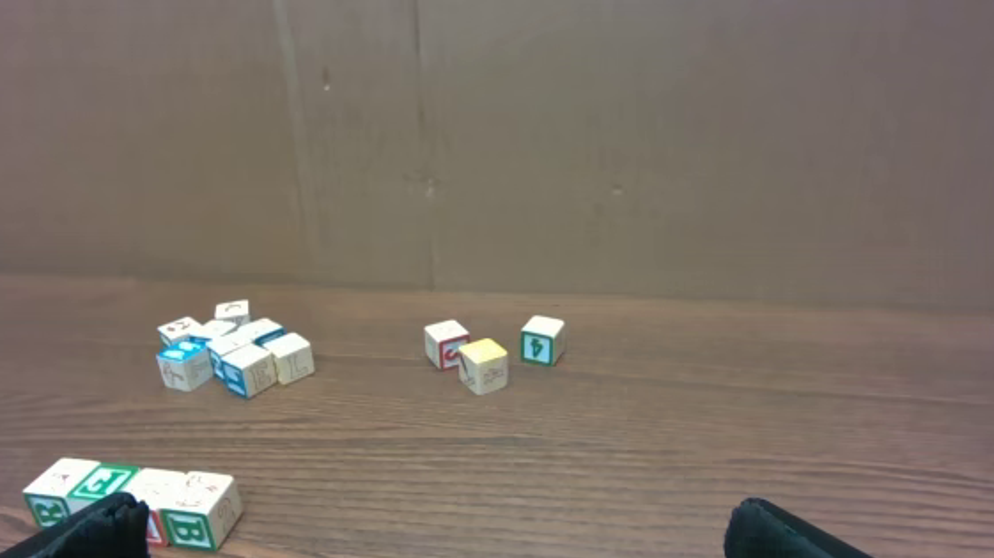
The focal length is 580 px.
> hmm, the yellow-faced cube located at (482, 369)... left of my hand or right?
Right, that's it.
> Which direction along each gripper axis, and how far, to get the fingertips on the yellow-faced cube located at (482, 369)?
It's 0.8 inches to the right, 6.0 inches down and 12.5 inches forward.
